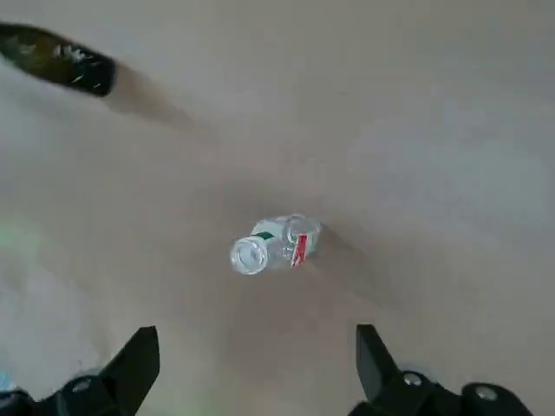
How far is it from the fingertips to the drink located at (272, 246) (centimetres)? Leave out the unit. -> 24.1
